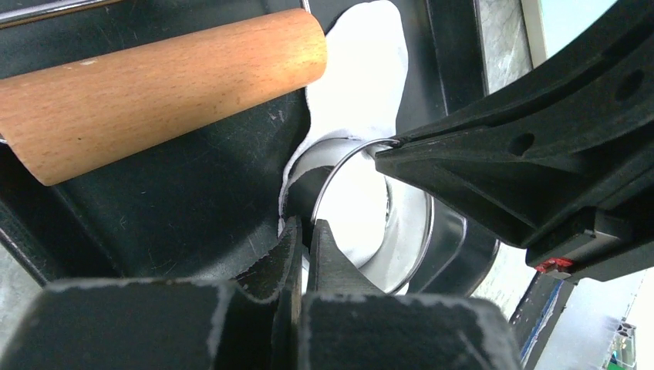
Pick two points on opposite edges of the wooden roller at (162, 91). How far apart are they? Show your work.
Real size ≈ 2.9 cm
Edges: (151, 43), (174, 136)
Apparent size = √((174 - 151)² + (136 - 43)²) = 96 px
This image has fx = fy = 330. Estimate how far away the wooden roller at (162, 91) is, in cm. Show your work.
Depth = focal length × real size / apparent size = 330 × 2.9 / 96 = 10.0 cm
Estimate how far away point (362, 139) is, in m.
0.18
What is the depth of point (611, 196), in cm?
10.4
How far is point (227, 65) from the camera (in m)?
0.11
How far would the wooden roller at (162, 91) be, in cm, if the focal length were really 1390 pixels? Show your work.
Depth = focal length × real size / apparent size = 1390 × 2.9 / 96 = 42.0 cm
